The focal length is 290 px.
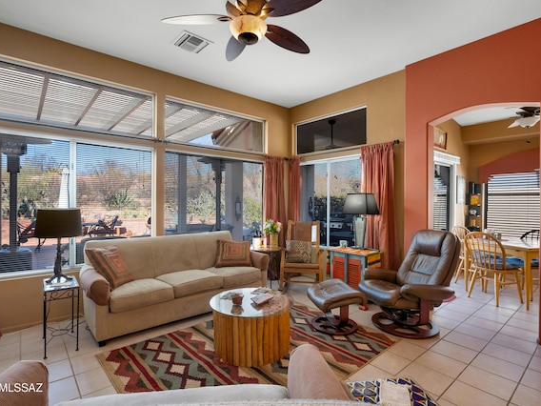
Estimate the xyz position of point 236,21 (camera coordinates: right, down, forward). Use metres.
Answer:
(-0.27, -1.42, 2.27)

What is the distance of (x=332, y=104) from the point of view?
514 centimetres

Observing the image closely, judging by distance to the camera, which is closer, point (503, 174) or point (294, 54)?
point (294, 54)

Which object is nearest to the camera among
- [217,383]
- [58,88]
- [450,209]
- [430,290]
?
[217,383]

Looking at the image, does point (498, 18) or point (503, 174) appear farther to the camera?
point (503, 174)

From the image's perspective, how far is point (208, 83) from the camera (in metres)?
4.66

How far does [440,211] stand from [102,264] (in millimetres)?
6141

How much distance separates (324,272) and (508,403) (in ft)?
8.88

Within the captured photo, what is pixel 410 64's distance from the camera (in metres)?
4.02

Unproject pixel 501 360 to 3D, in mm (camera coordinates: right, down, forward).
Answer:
(2057, 1405, 2629)

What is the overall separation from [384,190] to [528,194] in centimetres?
372

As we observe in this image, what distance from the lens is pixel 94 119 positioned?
146 inches

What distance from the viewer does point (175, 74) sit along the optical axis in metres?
4.33

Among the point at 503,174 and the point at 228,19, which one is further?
the point at 503,174

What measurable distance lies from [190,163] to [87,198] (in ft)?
5.07

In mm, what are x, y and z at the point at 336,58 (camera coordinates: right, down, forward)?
(872, -1907, 3861)

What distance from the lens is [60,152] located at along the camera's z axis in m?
3.48

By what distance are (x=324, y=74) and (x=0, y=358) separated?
16.2ft

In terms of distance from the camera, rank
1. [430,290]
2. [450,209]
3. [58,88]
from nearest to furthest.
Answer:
1. [430,290]
2. [58,88]
3. [450,209]

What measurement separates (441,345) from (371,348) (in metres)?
0.72

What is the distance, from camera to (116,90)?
389 centimetres

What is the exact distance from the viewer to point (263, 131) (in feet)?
18.4

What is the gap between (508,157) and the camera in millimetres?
6144
